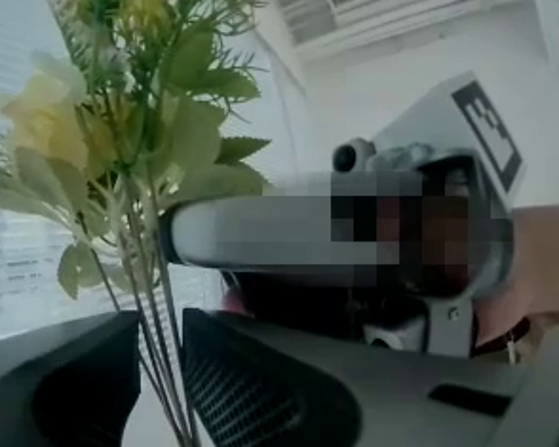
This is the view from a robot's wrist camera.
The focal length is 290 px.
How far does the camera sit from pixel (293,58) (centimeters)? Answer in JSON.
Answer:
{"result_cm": 278.9}
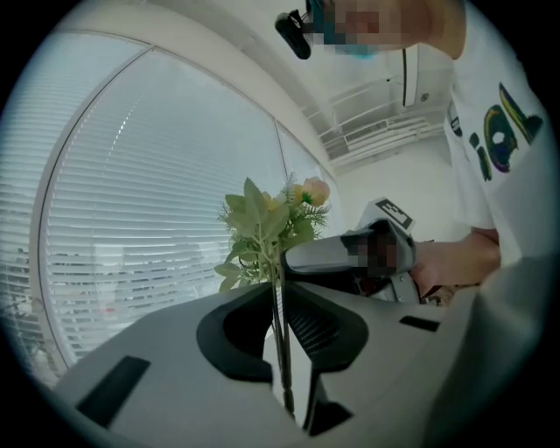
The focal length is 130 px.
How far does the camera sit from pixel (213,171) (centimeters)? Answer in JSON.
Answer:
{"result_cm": 49.4}
